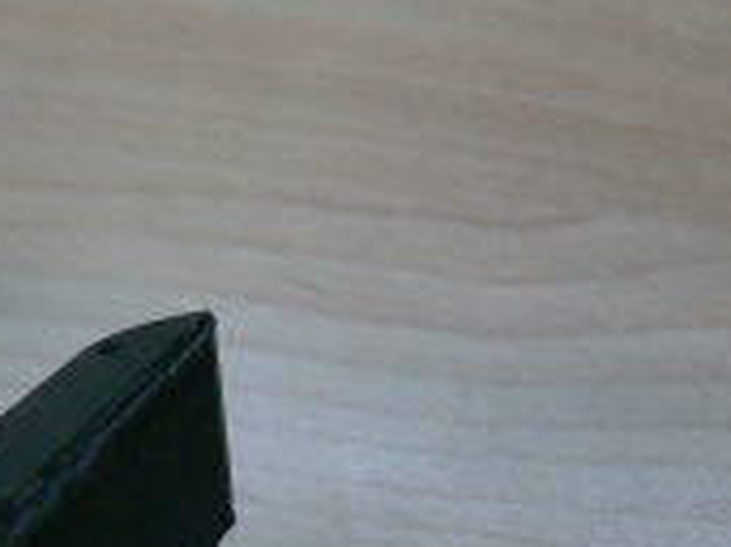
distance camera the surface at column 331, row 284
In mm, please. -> 149 mm
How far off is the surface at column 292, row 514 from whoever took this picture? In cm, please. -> 13.3 cm
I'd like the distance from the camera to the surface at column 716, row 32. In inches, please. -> 6.0 in
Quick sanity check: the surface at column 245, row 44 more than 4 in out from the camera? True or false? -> True
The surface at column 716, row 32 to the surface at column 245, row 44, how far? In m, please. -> 0.084 m
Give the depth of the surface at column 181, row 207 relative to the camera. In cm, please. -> 16.3 cm
